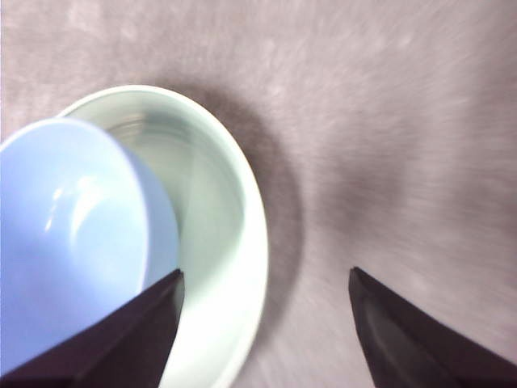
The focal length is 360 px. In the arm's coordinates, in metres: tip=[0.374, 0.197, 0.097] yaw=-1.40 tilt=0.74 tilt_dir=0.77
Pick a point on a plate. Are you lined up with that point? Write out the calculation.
Plate: at (230, 234)
Spot straight below the gripper: (327, 279)
Gap right in the image ~ -0.051 m
Gap up in the image ~ 0.023 m
Image right, in the arm's axes = (cos(yaw), sin(yaw)) = (cos(-1.40), sin(-1.40)) = (0.170, -0.985)
Image up, in the arm's axes = (-sin(yaw), cos(yaw)) = (0.985, 0.170)
Move = gap right * image right + gap up * image up = -0.051 * (0.170, -0.985) + 0.023 * (0.985, 0.170) = (0.014, 0.054) m
New position = tip + move = (0.374, 0.197) + (0.014, 0.054) = (0.388, 0.251) m
Distance to move = sqrt(0.014**2 + 0.054**2) = 0.056 m
Lined up (within 0.02 m)? 0.056 >= 0.02, so no
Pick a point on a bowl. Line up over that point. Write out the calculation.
Bowl: at (73, 243)
Spot straight below the gripper: (327, 279)
Gap right in the image ~ -0.157 m
Gap up in the image ~ 0.019 m
Image right, in the arm's axes = (cos(yaw), sin(yaw)) = (cos(-1.40), sin(-1.40)) = (0.170, -0.985)
Image up, in the arm's axes = (-sin(yaw), cos(yaw)) = (0.985, 0.170)
Move = gap right * image right + gap up * image up = -0.157 * (0.170, -0.985) + 0.019 * (0.985, 0.170) = (-0.008, 0.158) m
New position = tip + move = (0.374, 0.197) + (-0.008, 0.158) = (0.366, 0.355) m
Distance to move = sqrt((-0.008)**2 + 0.158**2) = 0.158 m
Already lined up (within 0.02 m)? 0.158 >= 0.02, so no
